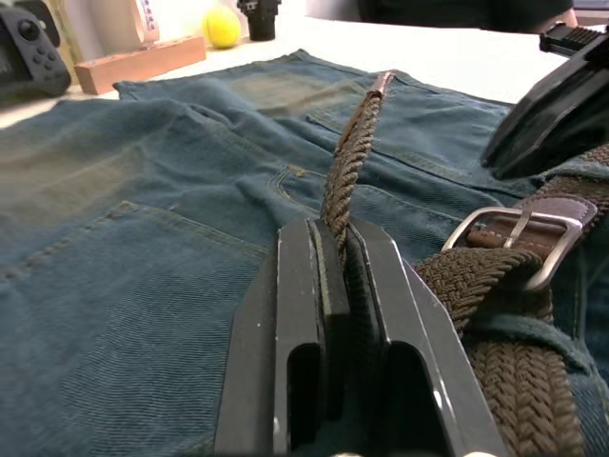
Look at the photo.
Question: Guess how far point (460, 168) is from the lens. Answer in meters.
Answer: 0.262 m

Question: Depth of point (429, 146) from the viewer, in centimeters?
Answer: 29.4 cm

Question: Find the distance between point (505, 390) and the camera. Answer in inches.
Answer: 3.6 in

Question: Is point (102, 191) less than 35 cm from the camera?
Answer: yes

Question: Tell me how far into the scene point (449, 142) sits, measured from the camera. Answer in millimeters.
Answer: 299 mm

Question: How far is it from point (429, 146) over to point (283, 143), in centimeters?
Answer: 11.6 cm

